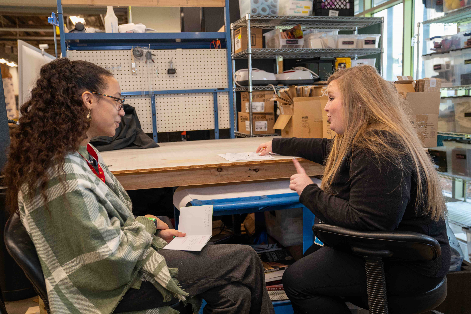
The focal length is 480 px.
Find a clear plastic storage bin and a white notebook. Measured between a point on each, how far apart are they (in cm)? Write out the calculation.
Clear plastic storage bin: pixel (281, 41), depth ≈ 333.8 cm
White notebook: pixel (193, 229), depth ≈ 162.3 cm
Gap in the image plane ≈ 114.1 cm
Depth gap = 333.8 − 162.3 = 171.5 cm
Total distance = √(gap in the image plane² + depth gap²) = √(114.1² + 171.5²) = 206.0 cm
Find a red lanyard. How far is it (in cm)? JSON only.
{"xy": [91, 167], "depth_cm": 147.6}
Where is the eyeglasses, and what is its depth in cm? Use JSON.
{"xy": [114, 98], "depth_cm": 149.4}
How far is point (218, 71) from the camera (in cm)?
279.6
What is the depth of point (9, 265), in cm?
221.5
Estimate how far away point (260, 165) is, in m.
1.92
